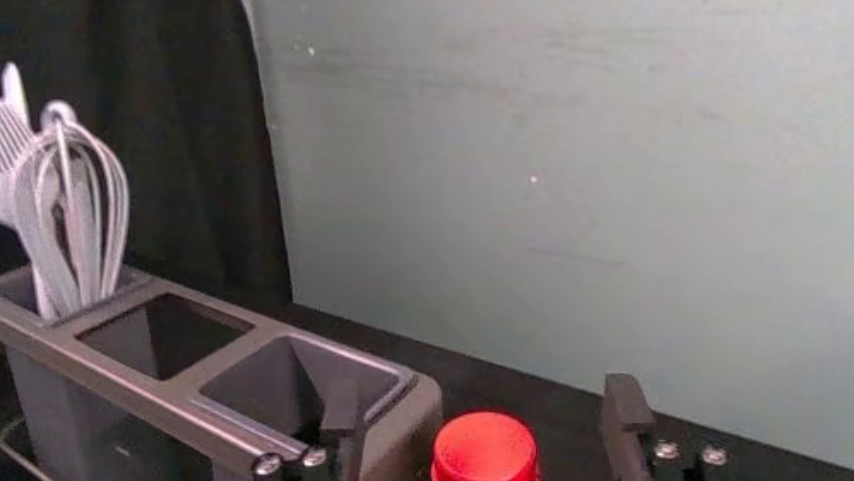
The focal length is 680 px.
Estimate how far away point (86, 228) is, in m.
0.316
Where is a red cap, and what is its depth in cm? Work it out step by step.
Location: (486, 478)
Edges: (430, 476), (539, 476)
Apparent span = 539 - 430 = 109 px
Actual span ~ 3.1 cm
Distance = focal length * actual span / apparent span = 680 * 3.1 / 109 = 19.3 cm
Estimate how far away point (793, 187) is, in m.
0.655
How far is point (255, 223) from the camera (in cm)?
97.9
